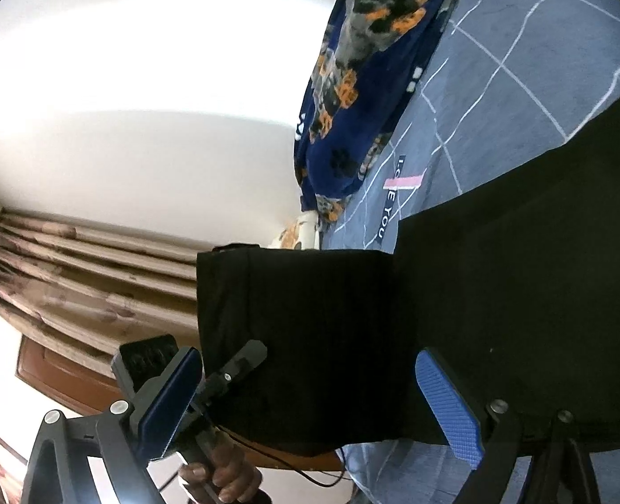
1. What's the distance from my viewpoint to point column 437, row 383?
0.085 meters
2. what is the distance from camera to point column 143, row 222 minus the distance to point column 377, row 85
0.781 meters
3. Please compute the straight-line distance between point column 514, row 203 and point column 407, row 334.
0.162 meters
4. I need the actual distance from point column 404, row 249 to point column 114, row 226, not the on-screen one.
1.492 meters
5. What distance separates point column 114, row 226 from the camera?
1.208 meters
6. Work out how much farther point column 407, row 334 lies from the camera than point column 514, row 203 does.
0.101 meters
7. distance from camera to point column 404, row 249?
0.297 meters
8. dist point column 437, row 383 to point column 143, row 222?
1.400 meters
